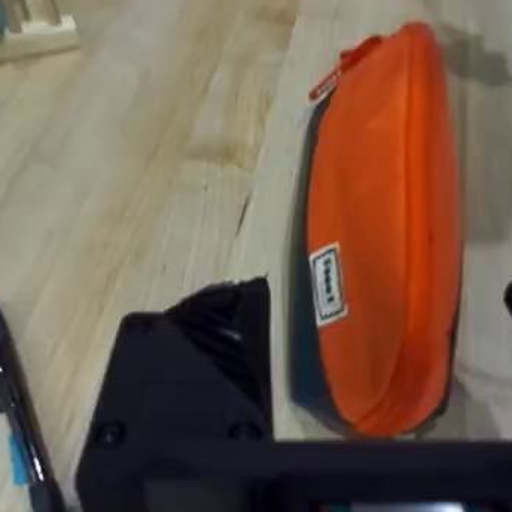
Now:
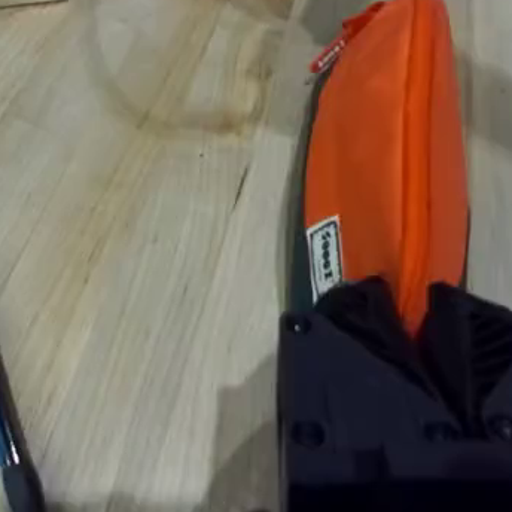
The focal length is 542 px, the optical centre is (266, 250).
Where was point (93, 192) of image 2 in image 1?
[106, 227]
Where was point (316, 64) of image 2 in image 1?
[314, 93]
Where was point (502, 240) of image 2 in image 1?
[496, 255]
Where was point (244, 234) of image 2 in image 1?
[246, 260]
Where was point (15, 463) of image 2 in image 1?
[40, 480]
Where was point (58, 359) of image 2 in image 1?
[77, 384]
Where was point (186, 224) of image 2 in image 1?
[192, 253]
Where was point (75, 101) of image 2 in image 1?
[88, 143]
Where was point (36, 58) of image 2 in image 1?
[52, 104]
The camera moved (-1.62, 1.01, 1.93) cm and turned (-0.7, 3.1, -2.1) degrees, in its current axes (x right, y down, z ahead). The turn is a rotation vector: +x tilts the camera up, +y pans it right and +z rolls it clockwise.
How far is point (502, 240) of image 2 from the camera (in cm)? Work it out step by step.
Match in image 1: (496, 255)
Lens distortion: small
Corrected for the turn = (496, 255) rotated by (0.7, -3.1, 2.1) degrees = (462, 256)
Shift in x = 462 - 502 = -40 px
Pixels from centre = 462 - 266 = 196 px
Depth = (focal length × move right - pixels from centre × move ahead) / shift = (542 × (-1.62) - 196 × 1.93) / (-40) = (-878.04 - 378.28) / (-40) = -1256.32 / (-40) = 31.4 cm
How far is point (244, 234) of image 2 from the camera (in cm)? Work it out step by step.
Match in image 1: (246, 260)
Lens distortion: small
Corrected for the turn = (246, 260) rotated by (0.7, -3.1, 2.1) degrees = (216, 252)
Shift in x = 216 - 244 = -28 px
Pixels from centre = 216 - 266 = -50 px
Depth = (focal length × move right - pixels from centre × move ahead) / shift = (542 × (-1.62) - (-50) × 1.93) / (-28) = (-878.04 - (-96.5)) / (-28) = -781.54 / (-28) = 27.9 cm
